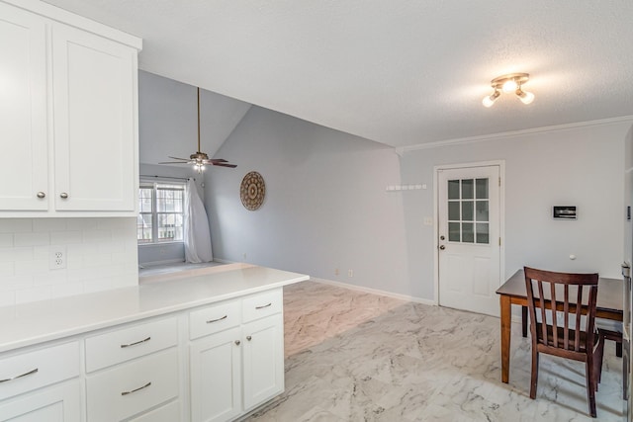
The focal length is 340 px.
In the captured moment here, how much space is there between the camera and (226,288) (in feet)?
6.91

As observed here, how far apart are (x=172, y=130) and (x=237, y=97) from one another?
4.95m

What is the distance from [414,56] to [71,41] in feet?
5.94

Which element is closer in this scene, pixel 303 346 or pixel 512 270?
pixel 303 346

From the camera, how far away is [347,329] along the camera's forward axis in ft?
12.9

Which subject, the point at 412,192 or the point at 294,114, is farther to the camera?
the point at 412,192

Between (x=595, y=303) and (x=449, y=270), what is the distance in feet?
7.73

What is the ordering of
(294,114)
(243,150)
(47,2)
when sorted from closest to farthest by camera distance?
(47,2), (294,114), (243,150)

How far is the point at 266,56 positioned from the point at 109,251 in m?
1.53

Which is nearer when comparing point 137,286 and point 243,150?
point 137,286

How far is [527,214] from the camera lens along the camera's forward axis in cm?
399

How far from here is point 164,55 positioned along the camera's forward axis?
6.66ft

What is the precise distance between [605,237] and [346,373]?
301cm

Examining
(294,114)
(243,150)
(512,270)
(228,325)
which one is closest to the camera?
(228,325)

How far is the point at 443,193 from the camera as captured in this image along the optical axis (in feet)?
15.3

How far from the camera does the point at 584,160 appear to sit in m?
3.63

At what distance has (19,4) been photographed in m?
1.47

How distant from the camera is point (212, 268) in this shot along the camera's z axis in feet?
9.10

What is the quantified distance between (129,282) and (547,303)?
2.92 metres

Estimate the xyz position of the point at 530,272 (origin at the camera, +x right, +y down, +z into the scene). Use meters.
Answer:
(1.54, 0.44, 2.46)

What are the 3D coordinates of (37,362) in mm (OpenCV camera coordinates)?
(-1100, 595, 1341)

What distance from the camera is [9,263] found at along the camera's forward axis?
175cm

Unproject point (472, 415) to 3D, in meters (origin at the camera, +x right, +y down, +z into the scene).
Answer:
(1.05, 1.38, 2.30)
